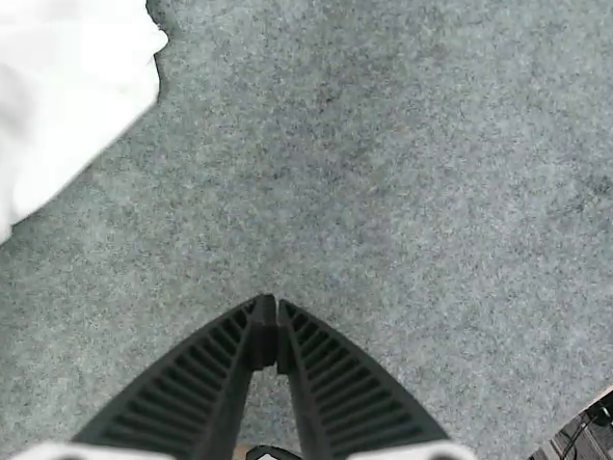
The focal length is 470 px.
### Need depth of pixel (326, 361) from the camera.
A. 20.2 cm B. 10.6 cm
B

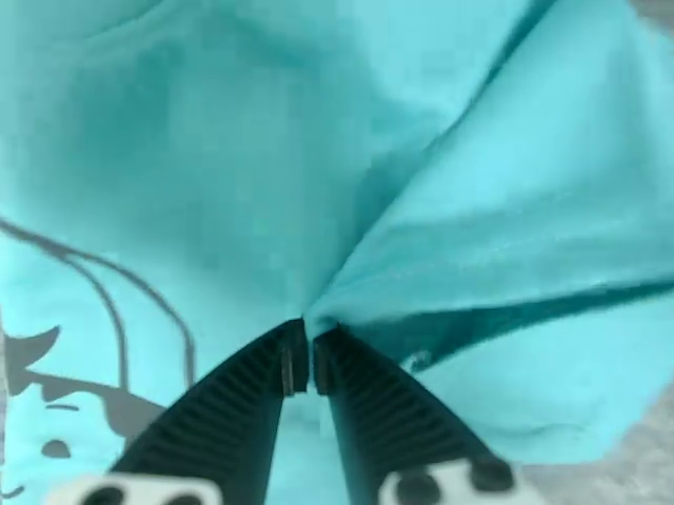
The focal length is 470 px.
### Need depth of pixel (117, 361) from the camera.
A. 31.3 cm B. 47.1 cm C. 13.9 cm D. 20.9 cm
C

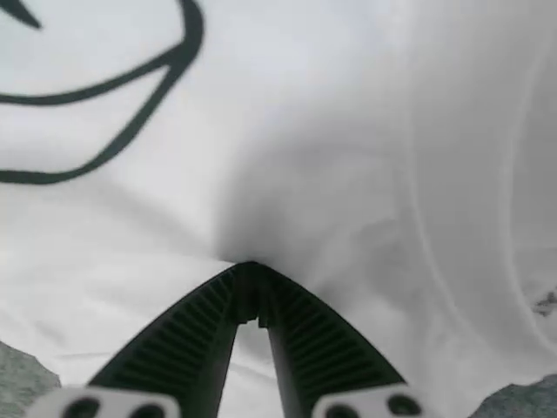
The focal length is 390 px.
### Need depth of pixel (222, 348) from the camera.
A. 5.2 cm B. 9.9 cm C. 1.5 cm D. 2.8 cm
B

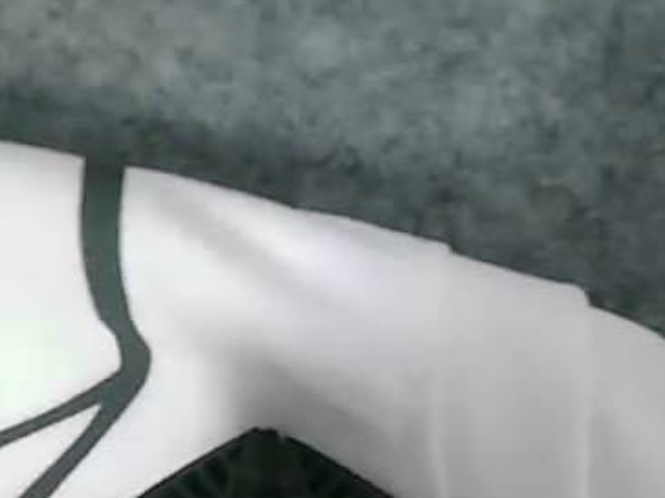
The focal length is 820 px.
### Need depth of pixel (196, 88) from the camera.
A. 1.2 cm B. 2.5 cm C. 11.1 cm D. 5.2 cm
C

